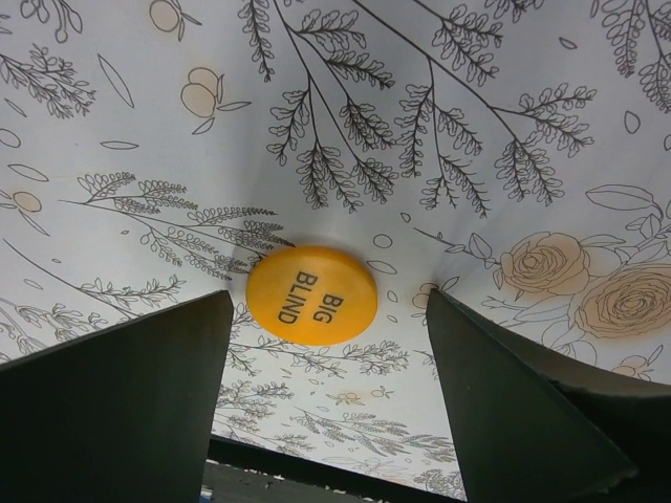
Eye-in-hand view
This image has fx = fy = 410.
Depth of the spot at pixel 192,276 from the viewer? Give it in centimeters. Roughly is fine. Approx. 15cm
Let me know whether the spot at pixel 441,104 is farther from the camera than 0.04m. Yep
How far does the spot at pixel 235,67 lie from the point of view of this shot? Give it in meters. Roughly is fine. Approx. 0.10m
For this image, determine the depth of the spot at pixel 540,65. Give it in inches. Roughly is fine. Approx. 4in
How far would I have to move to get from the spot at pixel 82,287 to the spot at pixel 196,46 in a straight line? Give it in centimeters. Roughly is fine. Approx. 11cm
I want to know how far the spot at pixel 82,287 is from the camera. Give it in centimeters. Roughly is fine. Approx. 16cm
